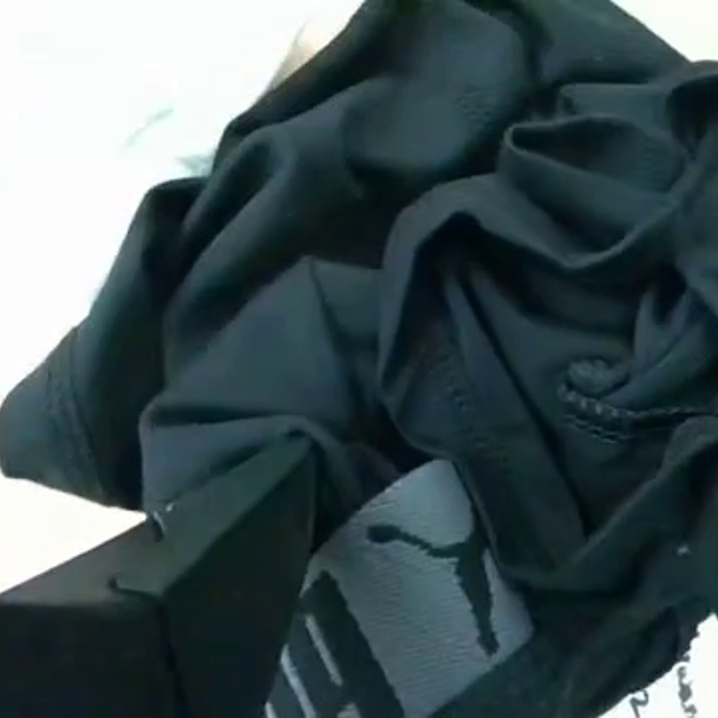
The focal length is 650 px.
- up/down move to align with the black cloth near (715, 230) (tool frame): 4.1 centimetres up
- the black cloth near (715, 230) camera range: 9.7 centimetres
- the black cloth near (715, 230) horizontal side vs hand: right
